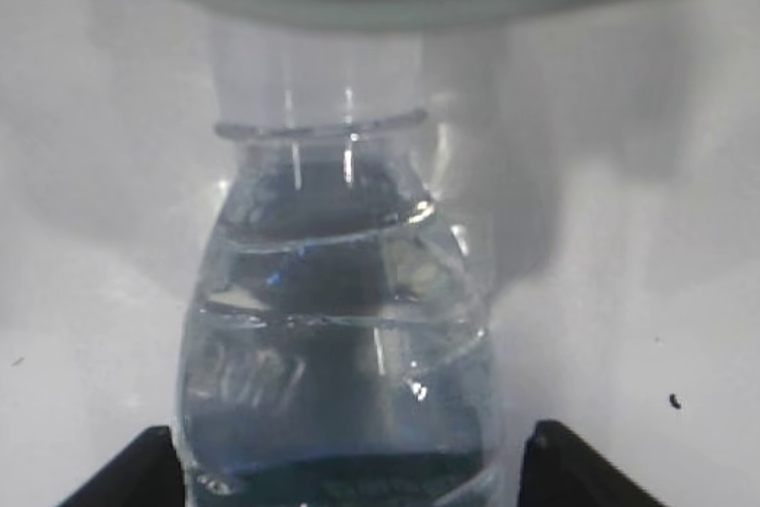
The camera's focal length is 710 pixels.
Estimate the distance between the camera and the white cap. Reply in plain English.

Along the camera's viewing axis, the white cap is 5.5 in out.

To center the gripper's aim on the white cap, which vertical direction in the camera picture? Reply in plain English.

In the wrist camera frame, the gripper points at the white cap by going up.

How far left/right must the TCP travel to sit in line with the white cap? Reply in plain English.

Compared with the fingertips, the white cap sits off to the side by 0.5 in to the left.

